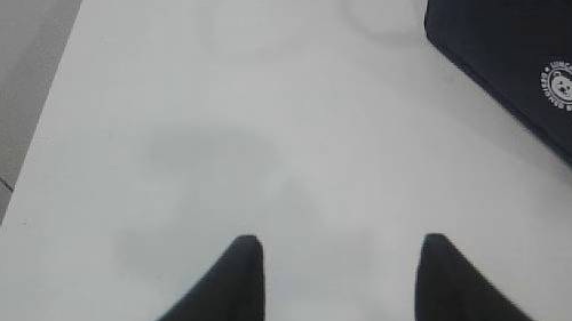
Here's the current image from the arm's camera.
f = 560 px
Relative to where the hand is now, is the small white round logo located at column 567, row 87 left or right?
Right
What's the approach-axis offset to the small white round logo located at column 567, row 87 from the fingertips (cm)?
24.2 cm
